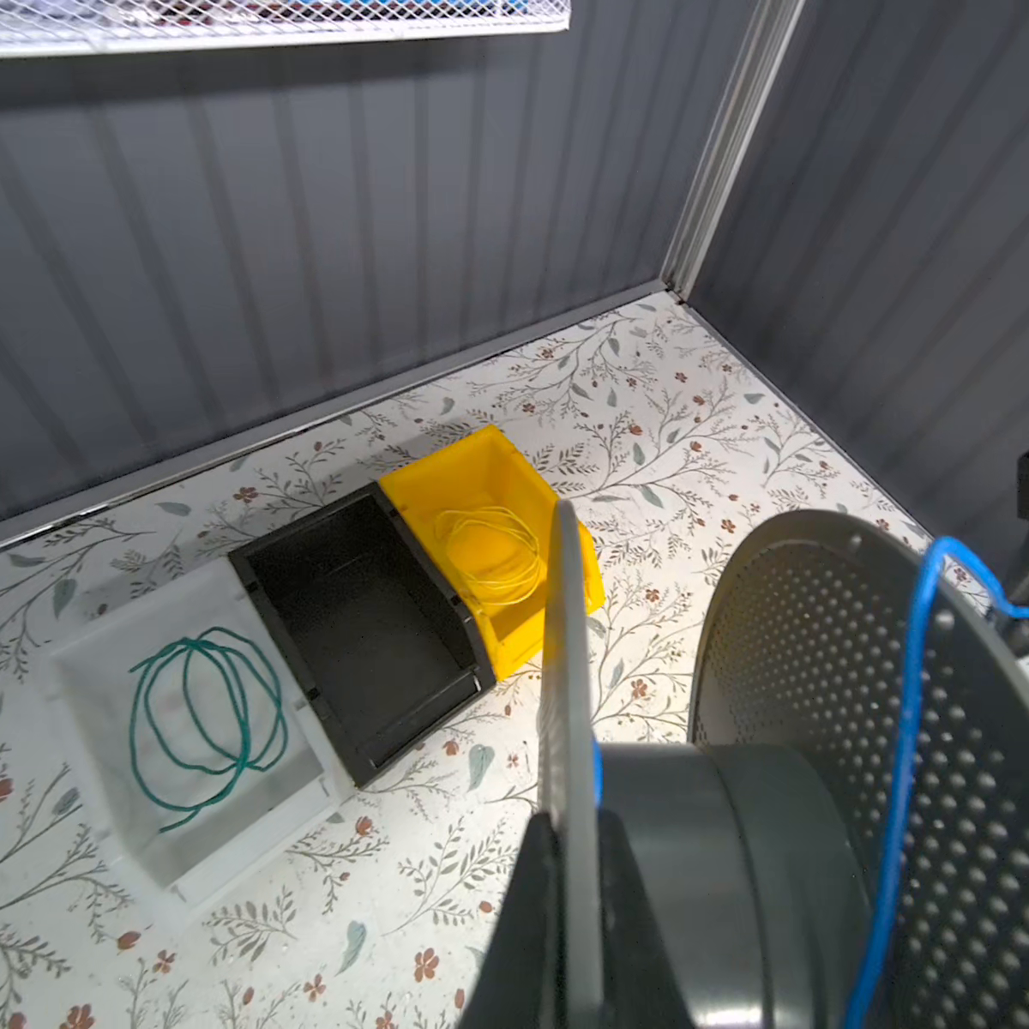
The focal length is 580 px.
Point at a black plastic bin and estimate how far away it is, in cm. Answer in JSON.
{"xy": [372, 627], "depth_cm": 49.2}
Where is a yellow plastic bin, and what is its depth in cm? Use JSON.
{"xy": [469, 480], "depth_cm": 55.6}
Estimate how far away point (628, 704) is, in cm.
50.5
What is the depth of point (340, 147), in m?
0.47
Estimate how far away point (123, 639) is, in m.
0.39
